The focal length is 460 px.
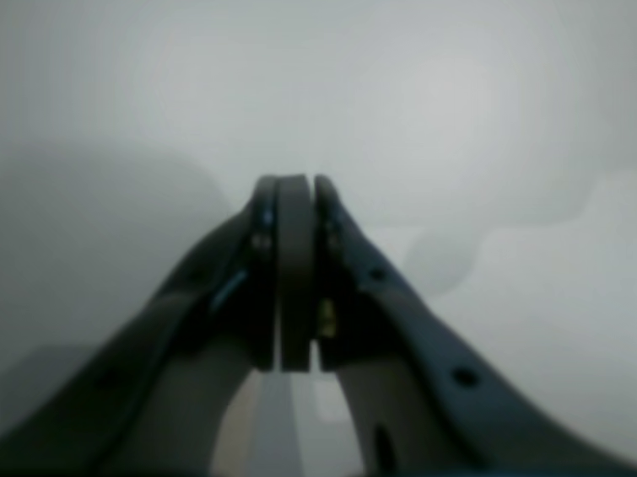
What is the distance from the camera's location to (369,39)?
0.139 m

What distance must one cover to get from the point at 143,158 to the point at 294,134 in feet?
0.153

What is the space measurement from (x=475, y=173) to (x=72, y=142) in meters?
0.123

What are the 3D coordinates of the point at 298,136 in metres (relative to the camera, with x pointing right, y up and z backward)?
(-0.006, 0.031, -0.138)

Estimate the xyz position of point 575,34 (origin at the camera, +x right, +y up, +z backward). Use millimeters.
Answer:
(77, 61, -140)

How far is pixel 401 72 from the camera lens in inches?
5.47

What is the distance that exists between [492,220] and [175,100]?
102mm

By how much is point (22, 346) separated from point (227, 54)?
4.32 inches

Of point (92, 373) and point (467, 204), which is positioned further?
point (467, 204)

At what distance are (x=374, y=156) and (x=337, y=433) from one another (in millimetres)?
82

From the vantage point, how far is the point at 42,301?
0.136 m

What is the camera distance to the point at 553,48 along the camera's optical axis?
140mm

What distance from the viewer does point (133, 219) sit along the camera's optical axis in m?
0.137

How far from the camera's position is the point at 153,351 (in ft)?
0.210

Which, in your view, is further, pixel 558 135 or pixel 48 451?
pixel 558 135

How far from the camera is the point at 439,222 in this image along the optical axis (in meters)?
0.138

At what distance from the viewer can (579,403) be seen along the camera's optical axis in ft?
0.446

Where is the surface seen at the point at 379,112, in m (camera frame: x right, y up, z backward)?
(0.018, 0.038, -0.138)

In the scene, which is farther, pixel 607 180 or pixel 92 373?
pixel 607 180

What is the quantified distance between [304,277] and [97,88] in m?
0.095

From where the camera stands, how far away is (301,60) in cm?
13.8
